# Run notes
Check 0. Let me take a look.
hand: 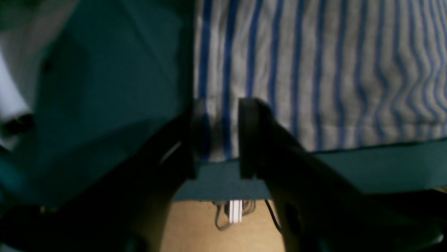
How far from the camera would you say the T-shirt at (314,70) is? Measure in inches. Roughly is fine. 5 inches
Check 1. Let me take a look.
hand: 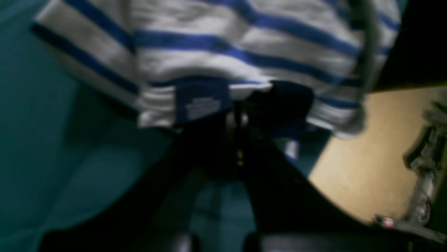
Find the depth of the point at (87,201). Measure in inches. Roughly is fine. 5 inches
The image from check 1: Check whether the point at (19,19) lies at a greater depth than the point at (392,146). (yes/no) no
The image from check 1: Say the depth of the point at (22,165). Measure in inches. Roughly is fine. 4 inches
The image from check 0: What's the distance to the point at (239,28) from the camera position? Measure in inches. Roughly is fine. 5 inches
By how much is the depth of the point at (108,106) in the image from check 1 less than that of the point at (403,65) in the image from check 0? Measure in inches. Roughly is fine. 1 inch
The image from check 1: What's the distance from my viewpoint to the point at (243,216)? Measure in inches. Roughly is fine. 6 inches
